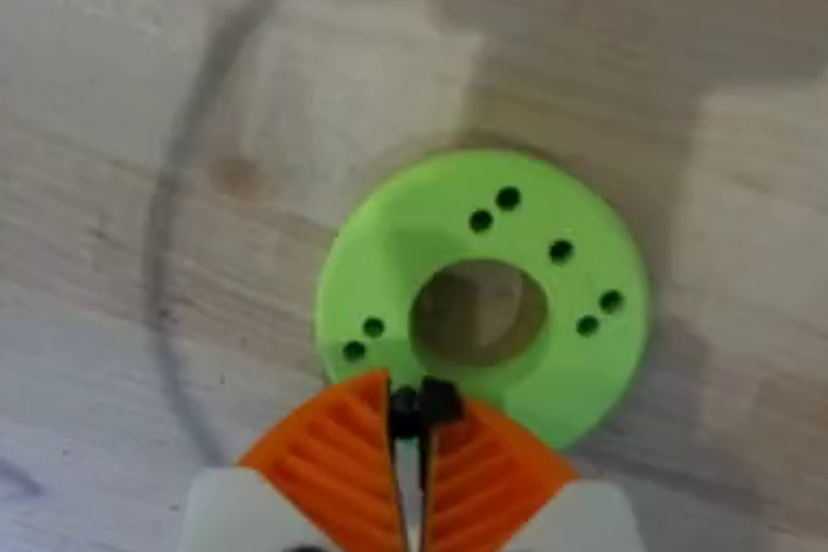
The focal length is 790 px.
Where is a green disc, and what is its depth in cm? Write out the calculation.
Position in the image: (479, 205)
Endpoints: (338, 240), (645, 333)
Span in the image = √((645 - 338)² + (333 - 240)²) = 321 px
Physical span ≈ 8.4 cm
Distance = focal length · physical span / span in the image = 790 · 8.4 / 321 = 20.7 cm
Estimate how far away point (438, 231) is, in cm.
20.8
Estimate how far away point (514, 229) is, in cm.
20.8
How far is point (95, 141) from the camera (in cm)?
21.6
